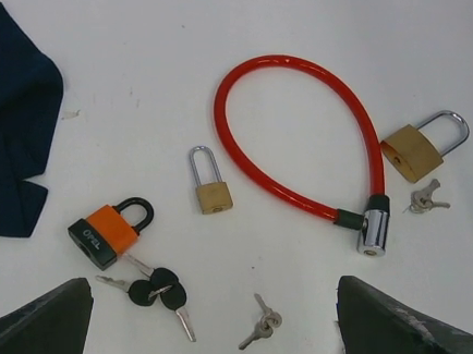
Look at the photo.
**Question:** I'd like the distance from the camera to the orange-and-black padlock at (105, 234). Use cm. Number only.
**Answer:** 35.7

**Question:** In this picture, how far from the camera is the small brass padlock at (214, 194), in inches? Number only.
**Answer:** 15.6

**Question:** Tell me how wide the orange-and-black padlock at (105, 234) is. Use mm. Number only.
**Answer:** 41

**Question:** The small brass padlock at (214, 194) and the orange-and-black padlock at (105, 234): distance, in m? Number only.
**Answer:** 0.106

